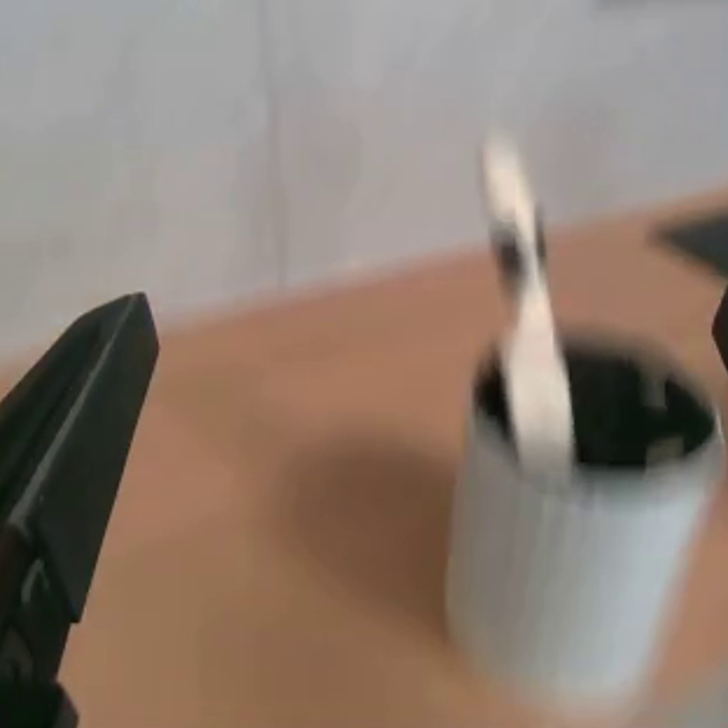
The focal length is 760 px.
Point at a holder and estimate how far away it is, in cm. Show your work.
Location: (584, 540)
Edge pixels: (456, 499), (690, 541)
Size in the image = √((690 - 456)² + (541 - 499)²) = 238 px
Physical size ≈ 13.5 cm
Distance from the camera = focal length · physical size / size in the image = 760 · 13.5 / 238 = 43.1 cm
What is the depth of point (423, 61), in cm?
84.2
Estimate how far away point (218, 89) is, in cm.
75.4
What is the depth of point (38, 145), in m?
0.702
